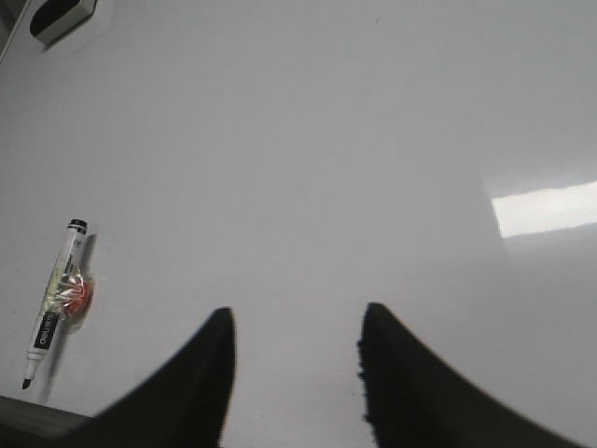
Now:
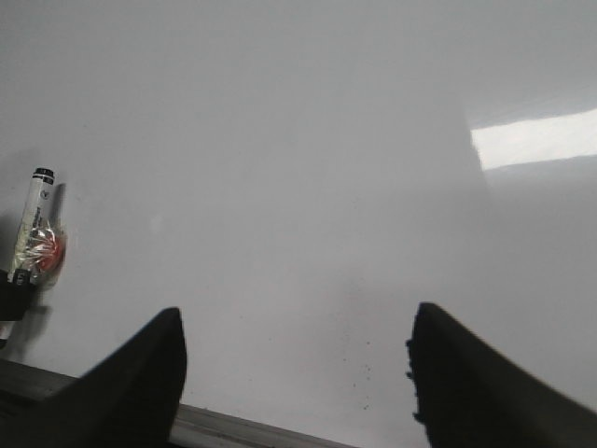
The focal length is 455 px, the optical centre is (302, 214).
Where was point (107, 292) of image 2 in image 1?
[129, 335]
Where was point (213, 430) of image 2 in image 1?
out of view
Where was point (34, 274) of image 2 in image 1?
[62, 317]
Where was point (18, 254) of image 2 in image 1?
[48, 297]
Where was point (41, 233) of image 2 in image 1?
[71, 279]
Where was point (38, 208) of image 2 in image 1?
[70, 255]
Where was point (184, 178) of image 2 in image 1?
[205, 228]
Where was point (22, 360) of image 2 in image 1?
[44, 401]
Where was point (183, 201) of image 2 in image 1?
[203, 248]
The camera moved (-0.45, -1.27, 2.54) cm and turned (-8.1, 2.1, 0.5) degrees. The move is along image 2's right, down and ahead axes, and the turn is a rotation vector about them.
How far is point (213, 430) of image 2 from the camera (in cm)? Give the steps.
Match in image 1: out of view, so can't triangulate
Depth by eye ≈ 24.8 cm
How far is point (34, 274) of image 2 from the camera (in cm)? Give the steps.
Match in image 1: (62, 317)
Lens distortion: small
Without the rotation = (62, 317) rotated by (8.1, -2.1, -0.5) degrees = (46, 255)
Disparity in y = 255 - 274 = -19 px
Pixels from centre = 255 - 214 = 41 px
Depth = (focal length × move down - pixels from centre × move ahead) / disparity = (455 × (-1.27) - 41 × 2.54) / (-19) = (-577.85 - 104.14) / (-19) = -681.99 / (-19) = 35.9 cm
